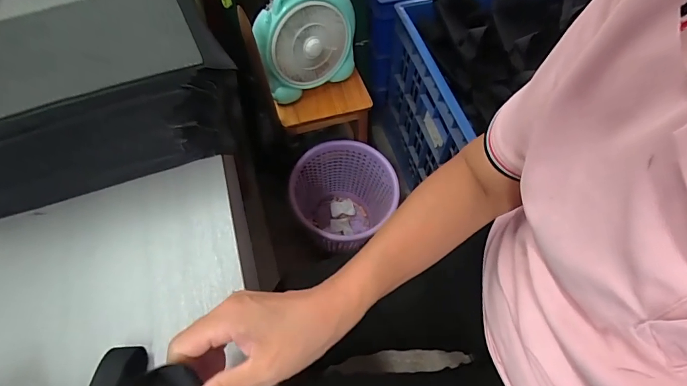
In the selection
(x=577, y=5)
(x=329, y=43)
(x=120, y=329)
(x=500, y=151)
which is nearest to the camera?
(x=500, y=151)

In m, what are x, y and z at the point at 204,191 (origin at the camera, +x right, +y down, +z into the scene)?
(-0.163, -0.002, 0.458)

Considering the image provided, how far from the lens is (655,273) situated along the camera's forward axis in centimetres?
20.3

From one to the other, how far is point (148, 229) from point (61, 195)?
0.113 metres

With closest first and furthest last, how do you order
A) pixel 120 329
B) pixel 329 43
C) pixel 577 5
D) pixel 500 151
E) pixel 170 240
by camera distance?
pixel 500 151, pixel 120 329, pixel 170 240, pixel 329 43, pixel 577 5

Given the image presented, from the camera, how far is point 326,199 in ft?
4.027

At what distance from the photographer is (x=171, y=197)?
1.482ft

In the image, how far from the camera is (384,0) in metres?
1.007

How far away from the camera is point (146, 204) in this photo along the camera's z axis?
1.465 ft

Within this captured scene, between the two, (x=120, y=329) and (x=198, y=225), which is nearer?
(x=120, y=329)

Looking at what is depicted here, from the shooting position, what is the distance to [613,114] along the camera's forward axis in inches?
8.66

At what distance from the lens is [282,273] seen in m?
1.037

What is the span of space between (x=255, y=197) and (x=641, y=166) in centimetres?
90.5

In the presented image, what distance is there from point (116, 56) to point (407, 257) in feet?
1.172

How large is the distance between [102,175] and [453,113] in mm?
697

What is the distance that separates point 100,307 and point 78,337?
0.103 ft

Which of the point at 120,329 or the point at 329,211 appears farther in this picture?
the point at 329,211

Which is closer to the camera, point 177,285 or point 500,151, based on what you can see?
point 500,151

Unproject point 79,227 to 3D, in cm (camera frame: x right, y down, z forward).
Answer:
(-29.6, 3.9, 43.9)

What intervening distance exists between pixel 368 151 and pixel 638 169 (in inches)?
32.67

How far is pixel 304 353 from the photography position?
281 mm

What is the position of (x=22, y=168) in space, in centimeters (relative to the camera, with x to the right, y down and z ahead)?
(-32.7, -2.5, 39.9)

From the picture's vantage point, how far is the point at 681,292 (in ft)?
0.633
